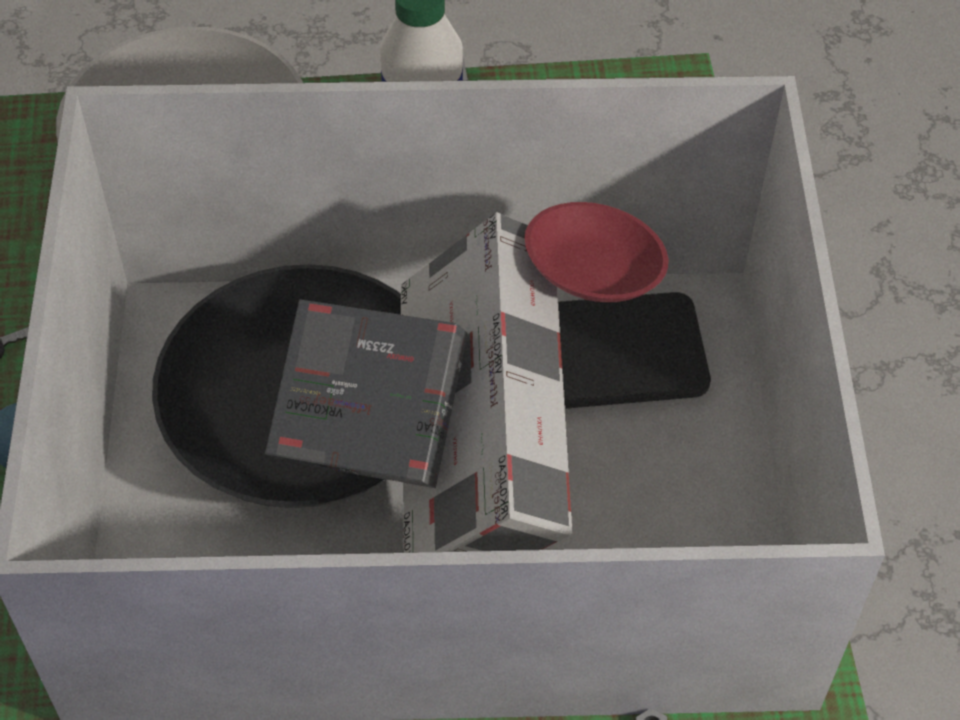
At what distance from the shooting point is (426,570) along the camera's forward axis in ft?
2.485

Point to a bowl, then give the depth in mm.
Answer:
(596,251), 923 mm

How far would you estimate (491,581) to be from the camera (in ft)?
2.519

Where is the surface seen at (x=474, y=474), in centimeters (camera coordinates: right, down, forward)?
(-0.3, 5.8, 85.2)

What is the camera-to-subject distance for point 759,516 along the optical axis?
0.961m

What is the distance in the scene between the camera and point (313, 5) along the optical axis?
2553mm

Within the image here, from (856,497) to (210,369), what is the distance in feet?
1.316

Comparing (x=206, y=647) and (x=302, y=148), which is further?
(x=302, y=148)

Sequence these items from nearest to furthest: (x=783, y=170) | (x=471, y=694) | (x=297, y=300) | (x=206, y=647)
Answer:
(x=206, y=647), (x=471, y=694), (x=783, y=170), (x=297, y=300)

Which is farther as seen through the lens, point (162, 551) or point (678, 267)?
point (678, 267)

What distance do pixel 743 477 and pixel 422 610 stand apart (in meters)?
0.264

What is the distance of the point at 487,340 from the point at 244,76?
350 millimetres

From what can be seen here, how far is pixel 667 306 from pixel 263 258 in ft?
0.822

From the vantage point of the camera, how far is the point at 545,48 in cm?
250.3

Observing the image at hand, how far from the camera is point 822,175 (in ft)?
7.749

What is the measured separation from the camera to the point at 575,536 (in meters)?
0.953

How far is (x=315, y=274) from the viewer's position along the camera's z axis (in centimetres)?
100.8

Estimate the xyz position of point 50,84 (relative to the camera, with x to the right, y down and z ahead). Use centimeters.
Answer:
(-62.5, -40.1, 245.3)
